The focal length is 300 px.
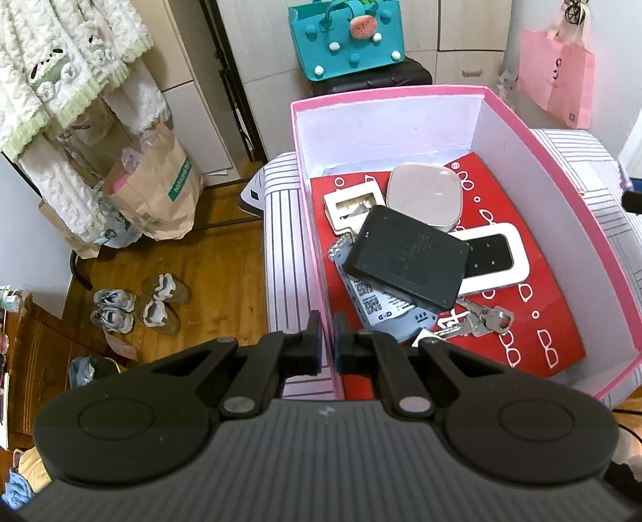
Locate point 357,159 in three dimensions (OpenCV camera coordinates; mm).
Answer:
(36, -96, 318)

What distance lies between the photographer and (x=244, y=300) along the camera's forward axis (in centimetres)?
102.3

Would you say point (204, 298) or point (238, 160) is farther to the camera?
point (238, 160)

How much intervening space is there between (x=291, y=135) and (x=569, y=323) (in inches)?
42.32

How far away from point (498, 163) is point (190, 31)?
109.6cm

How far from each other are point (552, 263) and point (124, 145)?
1345 millimetres

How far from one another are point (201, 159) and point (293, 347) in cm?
130.4

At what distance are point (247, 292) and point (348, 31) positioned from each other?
896 millimetres

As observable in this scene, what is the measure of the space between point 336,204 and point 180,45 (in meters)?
0.971

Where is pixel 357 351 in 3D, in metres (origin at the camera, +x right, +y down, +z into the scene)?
(0.011, 0.035, 0.097)

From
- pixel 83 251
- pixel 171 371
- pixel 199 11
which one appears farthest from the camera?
pixel 83 251

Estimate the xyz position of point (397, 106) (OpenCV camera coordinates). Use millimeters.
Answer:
(72, -140, 269)

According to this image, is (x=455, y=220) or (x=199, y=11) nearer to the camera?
(x=455, y=220)

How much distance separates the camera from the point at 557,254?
0.669 ft

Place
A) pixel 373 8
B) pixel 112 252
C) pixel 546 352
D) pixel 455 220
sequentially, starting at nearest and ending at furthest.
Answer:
pixel 546 352, pixel 455 220, pixel 373 8, pixel 112 252

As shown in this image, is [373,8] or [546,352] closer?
[546,352]

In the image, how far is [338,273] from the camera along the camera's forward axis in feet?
0.849

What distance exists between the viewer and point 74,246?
0.954 m

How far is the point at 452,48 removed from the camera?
88.1 cm

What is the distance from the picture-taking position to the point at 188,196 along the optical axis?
3.256ft

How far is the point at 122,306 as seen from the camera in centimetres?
101.4

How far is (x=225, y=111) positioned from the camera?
1.142 meters

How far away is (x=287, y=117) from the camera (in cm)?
101.4
